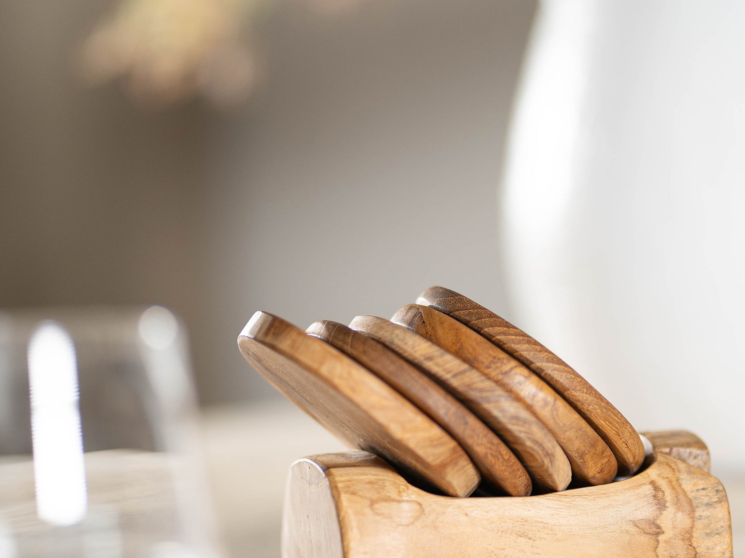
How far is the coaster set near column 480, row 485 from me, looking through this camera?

Estimated at 0.580 m.

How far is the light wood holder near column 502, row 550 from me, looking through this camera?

Estimated at 0.557 m.

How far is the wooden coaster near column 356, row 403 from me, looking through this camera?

Estimated at 0.529 m.

